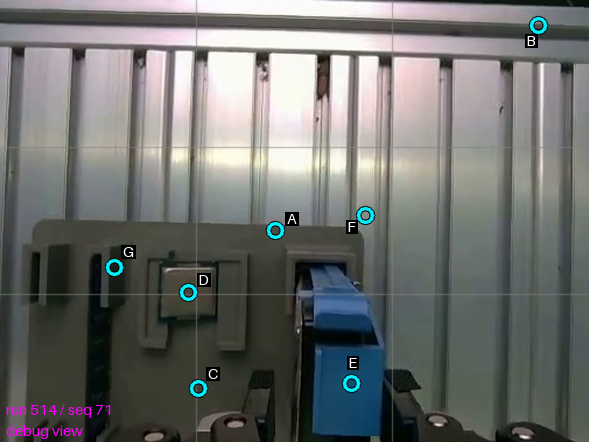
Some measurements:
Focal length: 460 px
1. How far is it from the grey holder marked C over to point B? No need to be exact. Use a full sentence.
Measured point to point, the grey holder marked C and point B are 319 millimetres apart.
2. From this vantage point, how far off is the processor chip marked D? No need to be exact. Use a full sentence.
From the viewpoint of this photo, the processor chip marked D is 281 millimetres away.
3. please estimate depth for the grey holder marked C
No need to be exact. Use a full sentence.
In this image, the depth of the grey holder marked C is roughly 289 millimetres.
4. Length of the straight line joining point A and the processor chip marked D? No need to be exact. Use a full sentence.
The estimated distance from the processor chip marked D to point A is 65 millimetres.
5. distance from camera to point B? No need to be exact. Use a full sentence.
From the lens, point B is about 295 millimetres away.
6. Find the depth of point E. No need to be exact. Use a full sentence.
The z-distance from the camera to point E is 137 millimetres.
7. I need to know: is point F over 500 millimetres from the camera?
no
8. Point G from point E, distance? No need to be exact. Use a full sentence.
Measured point to point, point G and point E are 186 millimetres apart.
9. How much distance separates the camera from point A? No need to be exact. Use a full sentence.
The image puts point A at a depth of 290 millimetres.
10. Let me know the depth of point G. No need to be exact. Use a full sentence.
From where the picture was taken, point G is about 275 millimetres away.
